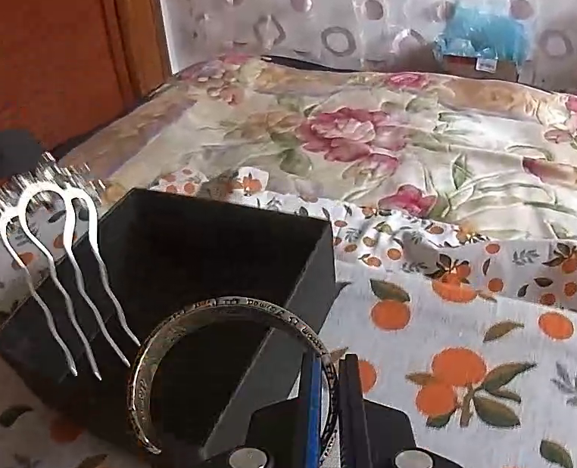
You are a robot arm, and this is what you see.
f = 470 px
How far apart are the spot at pixel (559,342) and the spot at pixel (407,132) in real space, point to point? (in cm) -> 87.4 centimetres.
what is distance of the spot at pixel (407,132) to the camera
(in cm) -> 102.8 centimetres.
Guess how far the spot at pixel (447,106) is from the lens. (in cm) -> 111.9 centimetres.
